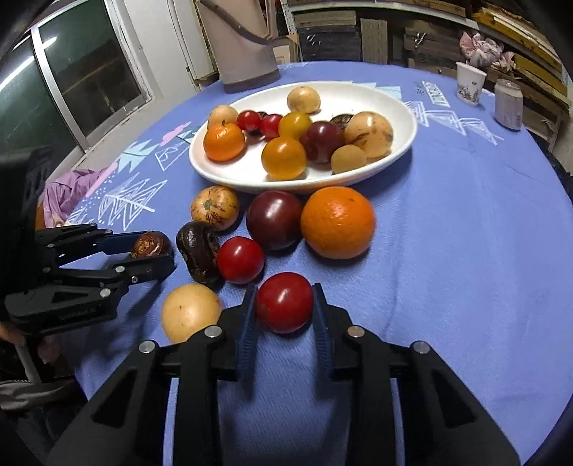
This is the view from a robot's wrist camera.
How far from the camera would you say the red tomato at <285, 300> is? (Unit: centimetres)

10.6 centimetres

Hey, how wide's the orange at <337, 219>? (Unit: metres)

0.045 metres

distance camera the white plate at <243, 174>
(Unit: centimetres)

21.1 centimetres

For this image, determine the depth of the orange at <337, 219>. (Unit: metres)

0.119 metres

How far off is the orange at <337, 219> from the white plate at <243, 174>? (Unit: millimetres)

126 millimetres

